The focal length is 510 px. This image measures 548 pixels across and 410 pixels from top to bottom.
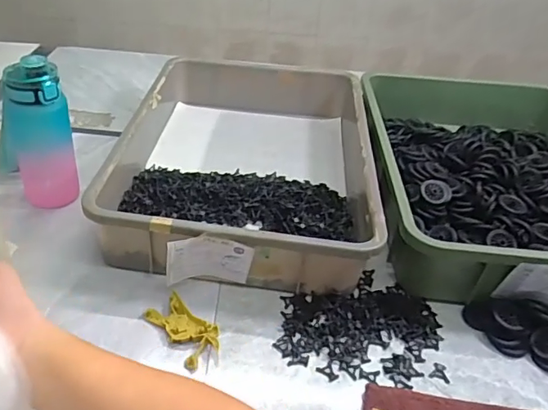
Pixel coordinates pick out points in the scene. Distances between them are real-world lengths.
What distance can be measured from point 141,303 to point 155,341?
63mm

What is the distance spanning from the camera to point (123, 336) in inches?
21.74

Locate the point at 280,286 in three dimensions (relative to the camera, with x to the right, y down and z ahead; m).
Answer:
(0.007, 0.102, 0.638)

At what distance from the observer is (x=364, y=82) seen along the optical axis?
99.1 cm

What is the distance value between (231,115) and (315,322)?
546 millimetres

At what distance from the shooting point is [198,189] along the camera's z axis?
0.75 metres

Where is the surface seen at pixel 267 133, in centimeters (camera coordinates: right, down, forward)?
(-1.5, -13.8, 99.0)

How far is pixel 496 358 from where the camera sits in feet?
1.98

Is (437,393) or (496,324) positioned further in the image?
(496,324)

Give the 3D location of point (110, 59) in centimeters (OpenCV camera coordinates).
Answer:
(-39.9, -35.5, 119.8)

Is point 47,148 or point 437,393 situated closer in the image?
point 437,393

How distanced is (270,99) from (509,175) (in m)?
0.48

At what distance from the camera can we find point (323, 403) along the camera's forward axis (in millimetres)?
523

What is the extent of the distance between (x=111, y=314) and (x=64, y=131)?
286 millimetres

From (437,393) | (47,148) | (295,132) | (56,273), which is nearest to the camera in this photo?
(437,393)

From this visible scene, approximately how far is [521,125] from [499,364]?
0.64 m

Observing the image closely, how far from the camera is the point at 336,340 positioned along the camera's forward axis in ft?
1.92

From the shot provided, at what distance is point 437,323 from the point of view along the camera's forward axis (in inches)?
24.76

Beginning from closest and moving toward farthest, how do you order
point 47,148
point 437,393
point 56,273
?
point 437,393 < point 56,273 < point 47,148

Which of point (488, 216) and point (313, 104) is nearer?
point (488, 216)

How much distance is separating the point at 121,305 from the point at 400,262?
0.36 m

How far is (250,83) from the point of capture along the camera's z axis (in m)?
1.07

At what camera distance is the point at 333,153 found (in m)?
0.95
